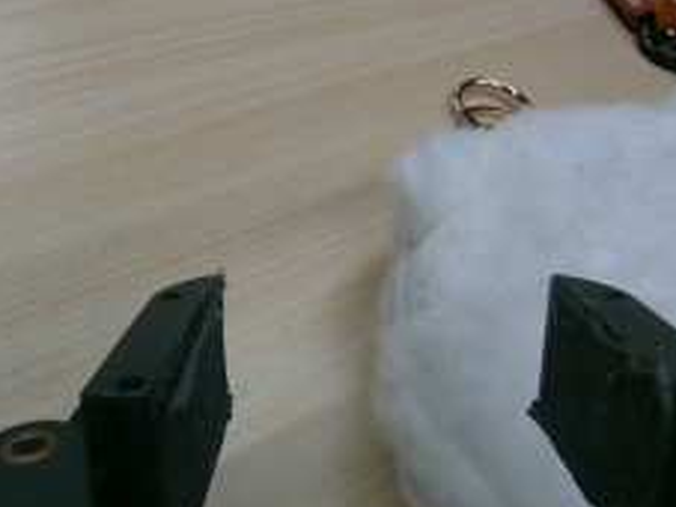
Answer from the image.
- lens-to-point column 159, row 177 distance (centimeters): 16.7
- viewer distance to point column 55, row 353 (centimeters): 13.4
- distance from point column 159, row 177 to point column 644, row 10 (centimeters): 20.2
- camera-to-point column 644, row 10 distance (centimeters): 25.5
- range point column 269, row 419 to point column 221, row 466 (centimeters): 1.4
